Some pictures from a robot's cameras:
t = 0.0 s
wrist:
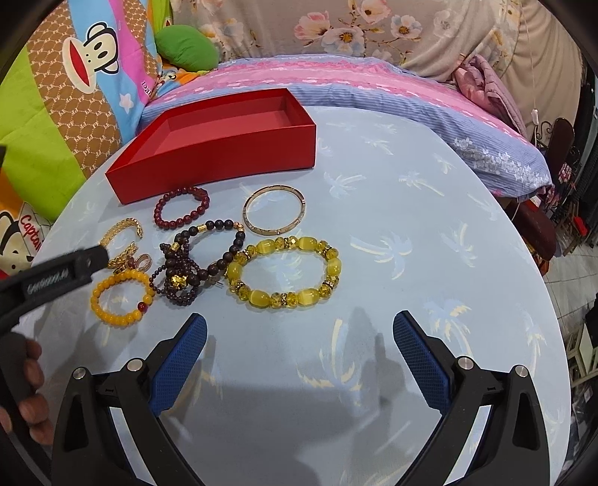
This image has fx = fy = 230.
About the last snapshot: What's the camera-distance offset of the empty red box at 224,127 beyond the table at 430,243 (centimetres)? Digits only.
16.4
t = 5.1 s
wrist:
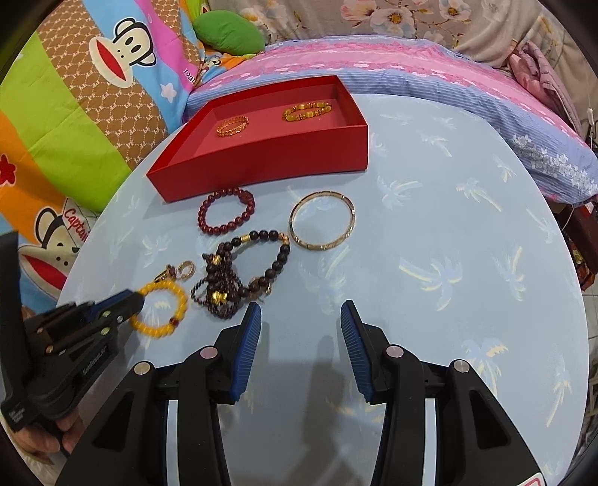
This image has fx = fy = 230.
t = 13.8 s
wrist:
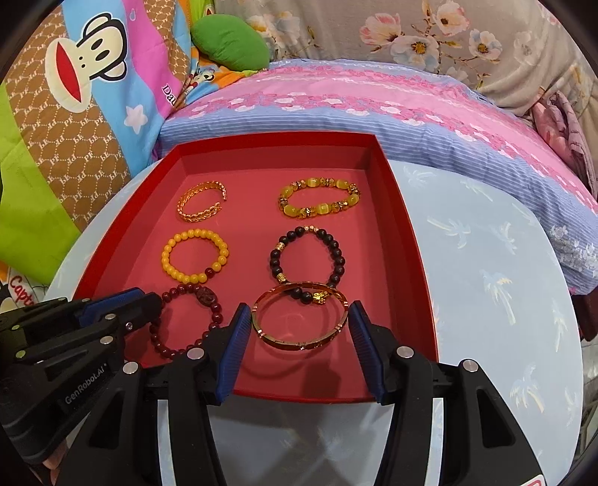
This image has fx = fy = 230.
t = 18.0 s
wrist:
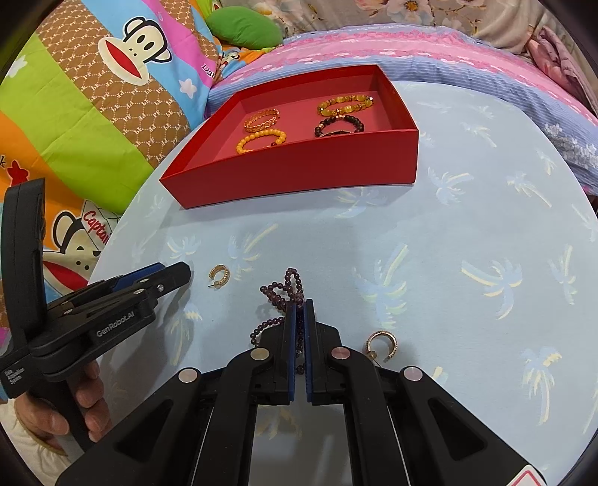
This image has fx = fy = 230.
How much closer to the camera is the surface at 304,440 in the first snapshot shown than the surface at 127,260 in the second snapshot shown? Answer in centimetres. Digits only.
12.0
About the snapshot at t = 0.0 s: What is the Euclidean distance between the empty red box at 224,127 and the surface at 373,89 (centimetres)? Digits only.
36.6
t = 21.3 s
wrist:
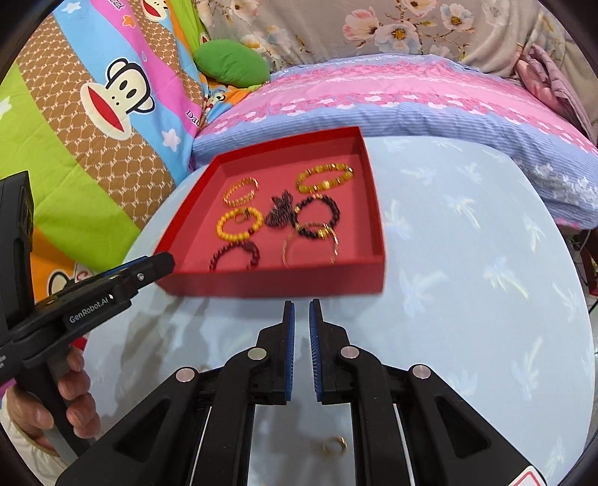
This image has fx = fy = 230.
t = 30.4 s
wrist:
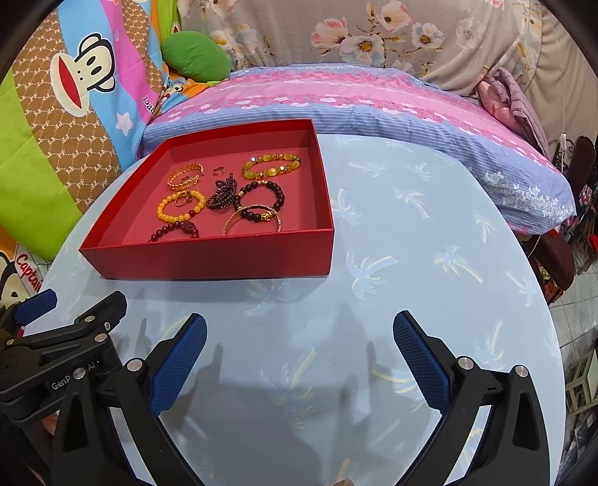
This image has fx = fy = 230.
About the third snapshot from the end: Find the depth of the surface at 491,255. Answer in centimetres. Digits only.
11.8
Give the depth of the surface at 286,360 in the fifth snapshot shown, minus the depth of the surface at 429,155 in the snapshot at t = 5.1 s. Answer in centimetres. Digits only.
-14.2
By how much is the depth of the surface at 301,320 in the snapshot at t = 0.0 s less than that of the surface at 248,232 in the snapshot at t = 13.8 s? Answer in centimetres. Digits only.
6.5
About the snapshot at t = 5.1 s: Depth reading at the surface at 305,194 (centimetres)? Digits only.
21.3
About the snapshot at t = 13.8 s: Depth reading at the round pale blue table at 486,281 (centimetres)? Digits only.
15.3
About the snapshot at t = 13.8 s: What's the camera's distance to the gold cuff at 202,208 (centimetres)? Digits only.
23.1
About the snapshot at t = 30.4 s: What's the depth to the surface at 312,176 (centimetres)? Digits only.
27.6
